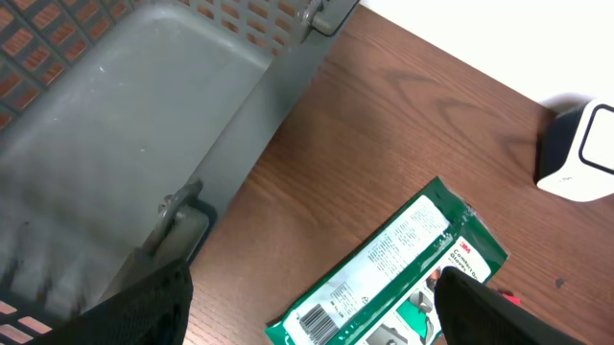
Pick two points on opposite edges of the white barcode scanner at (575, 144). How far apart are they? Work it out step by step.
Real size ≈ 13.5 cm
Opposite edges: (575, 108), (575, 200)
Size in pixels = 200 - 108 = 92 px
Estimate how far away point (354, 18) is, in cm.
49.7
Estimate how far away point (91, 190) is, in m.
0.340
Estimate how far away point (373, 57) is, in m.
0.479
